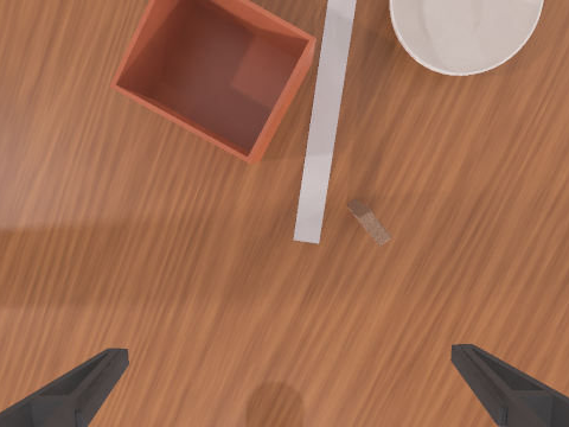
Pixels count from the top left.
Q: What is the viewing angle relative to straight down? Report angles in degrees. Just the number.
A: 8
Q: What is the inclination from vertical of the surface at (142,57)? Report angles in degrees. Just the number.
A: 0
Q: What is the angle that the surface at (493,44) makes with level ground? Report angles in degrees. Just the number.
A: 43
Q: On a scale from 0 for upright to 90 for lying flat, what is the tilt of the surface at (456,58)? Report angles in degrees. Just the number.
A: 51
